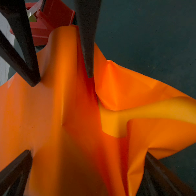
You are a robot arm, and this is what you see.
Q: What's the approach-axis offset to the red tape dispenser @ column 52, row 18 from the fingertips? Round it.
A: 16 centimeters forward.
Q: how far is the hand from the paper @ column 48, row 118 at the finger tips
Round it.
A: 5 centimeters.
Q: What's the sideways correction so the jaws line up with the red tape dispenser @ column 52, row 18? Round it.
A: For the red tape dispenser @ column 52, row 18: 6 centimeters to the left.
